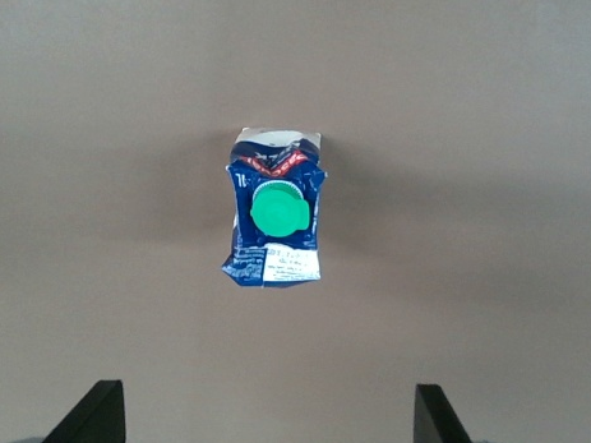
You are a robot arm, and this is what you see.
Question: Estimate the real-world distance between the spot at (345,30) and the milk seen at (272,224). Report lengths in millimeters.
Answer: approximately 235 millimeters

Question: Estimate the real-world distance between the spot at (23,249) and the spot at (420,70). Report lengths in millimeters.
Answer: approximately 433 millimeters

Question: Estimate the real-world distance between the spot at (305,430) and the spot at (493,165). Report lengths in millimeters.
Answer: approximately 362 millimeters

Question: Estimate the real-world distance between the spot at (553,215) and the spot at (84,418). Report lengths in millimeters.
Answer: approximately 484 millimeters

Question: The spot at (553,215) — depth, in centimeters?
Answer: approximately 49.1 centimeters

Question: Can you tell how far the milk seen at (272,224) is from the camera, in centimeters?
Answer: approximately 29.6 centimeters

